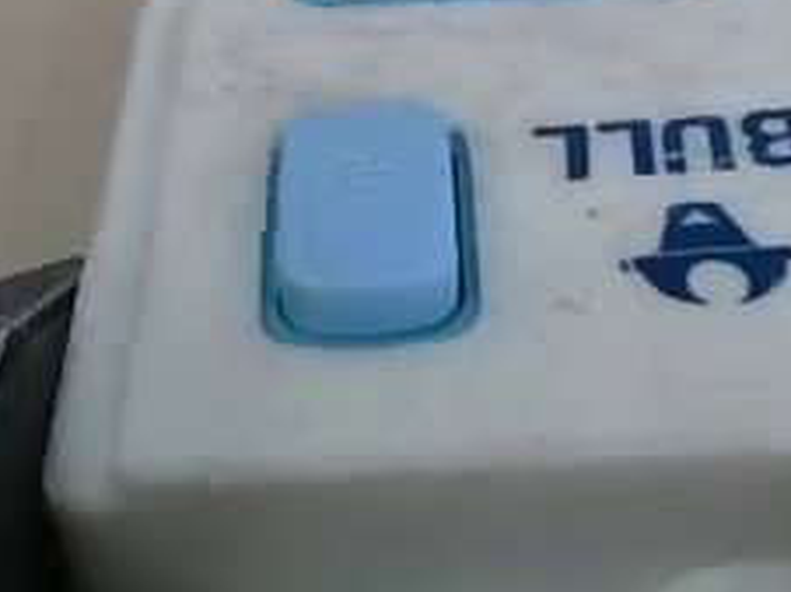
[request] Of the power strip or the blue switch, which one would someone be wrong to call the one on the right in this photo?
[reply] the blue switch
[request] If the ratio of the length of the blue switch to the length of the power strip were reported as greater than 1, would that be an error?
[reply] yes
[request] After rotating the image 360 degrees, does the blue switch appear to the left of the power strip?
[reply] yes
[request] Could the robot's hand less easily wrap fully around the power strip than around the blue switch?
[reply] yes
